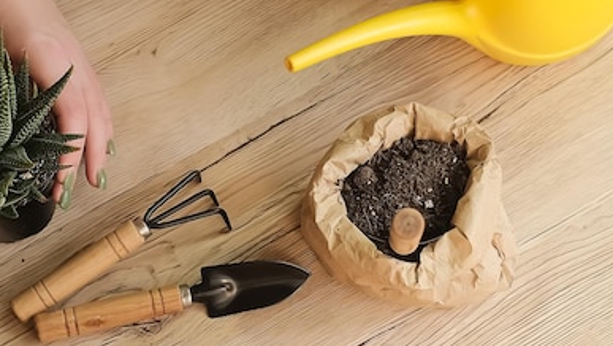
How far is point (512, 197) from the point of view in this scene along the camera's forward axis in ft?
2.84

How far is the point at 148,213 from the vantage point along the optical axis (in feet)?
2.69

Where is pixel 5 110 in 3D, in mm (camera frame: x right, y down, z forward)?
(-219, -46, 704)

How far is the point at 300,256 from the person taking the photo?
33.2 inches

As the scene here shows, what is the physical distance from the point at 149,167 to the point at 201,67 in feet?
0.36

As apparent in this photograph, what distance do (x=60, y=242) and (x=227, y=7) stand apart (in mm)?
270

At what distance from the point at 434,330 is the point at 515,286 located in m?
0.08

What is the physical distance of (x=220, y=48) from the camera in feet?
2.99

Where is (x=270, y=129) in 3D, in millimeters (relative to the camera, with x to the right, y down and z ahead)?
(-33, -40, 886)

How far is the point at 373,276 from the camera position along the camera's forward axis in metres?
0.77

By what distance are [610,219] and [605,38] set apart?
7.1 inches

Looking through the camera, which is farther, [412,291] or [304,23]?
[304,23]

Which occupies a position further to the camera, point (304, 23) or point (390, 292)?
point (304, 23)

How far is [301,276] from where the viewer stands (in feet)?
2.69

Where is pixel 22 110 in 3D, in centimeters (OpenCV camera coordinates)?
(-22, -5, 74)

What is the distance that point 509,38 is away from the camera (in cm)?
87

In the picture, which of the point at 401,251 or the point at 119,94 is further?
the point at 119,94

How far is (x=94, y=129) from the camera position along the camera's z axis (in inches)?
32.3

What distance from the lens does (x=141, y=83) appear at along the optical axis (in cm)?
90

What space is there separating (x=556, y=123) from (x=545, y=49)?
0.07 metres

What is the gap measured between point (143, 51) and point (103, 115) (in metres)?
0.10
